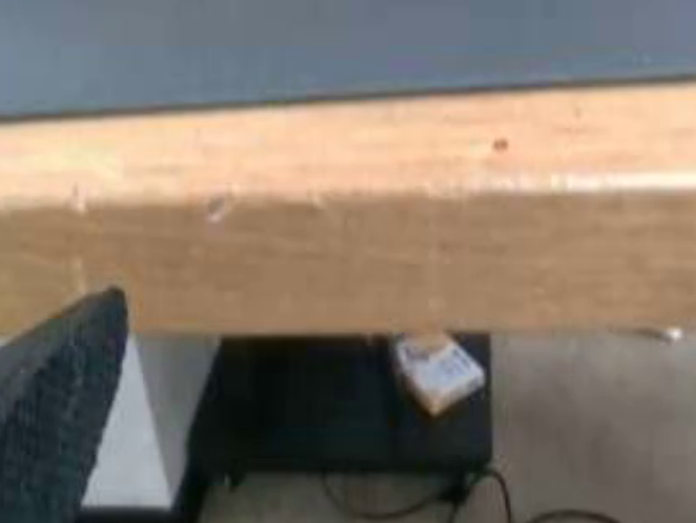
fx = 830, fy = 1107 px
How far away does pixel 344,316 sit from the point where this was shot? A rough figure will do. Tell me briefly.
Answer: It's roughly 148mm from the lens.
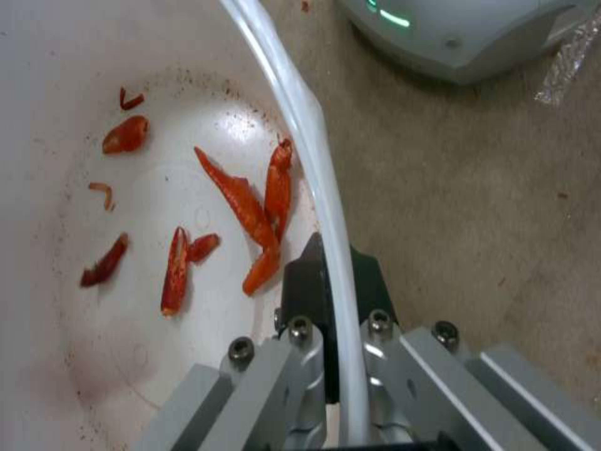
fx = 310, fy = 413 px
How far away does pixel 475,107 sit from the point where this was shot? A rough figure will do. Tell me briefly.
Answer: It's roughly 675mm from the lens.
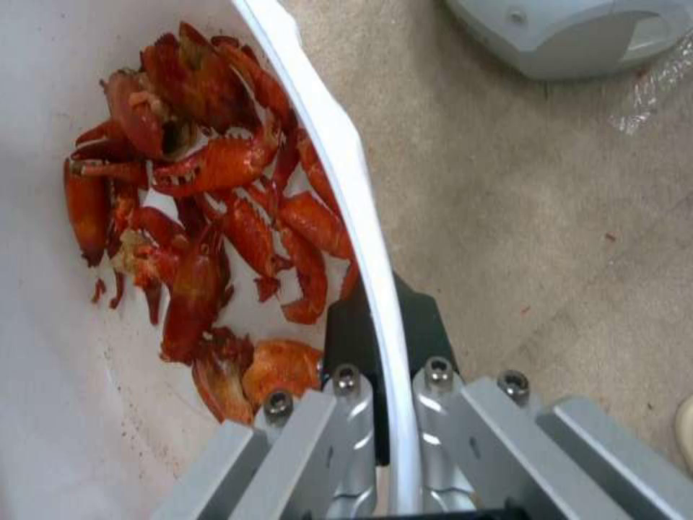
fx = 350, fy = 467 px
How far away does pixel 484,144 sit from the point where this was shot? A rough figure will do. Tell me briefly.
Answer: It's roughly 724mm from the lens.
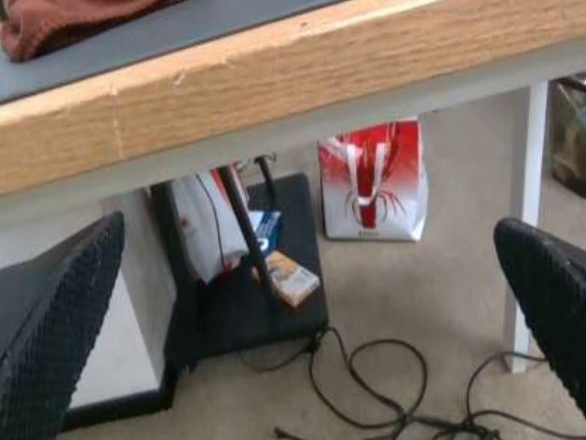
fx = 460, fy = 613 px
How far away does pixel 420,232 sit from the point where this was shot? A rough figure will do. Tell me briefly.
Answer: It's roughly 1436mm from the lens.
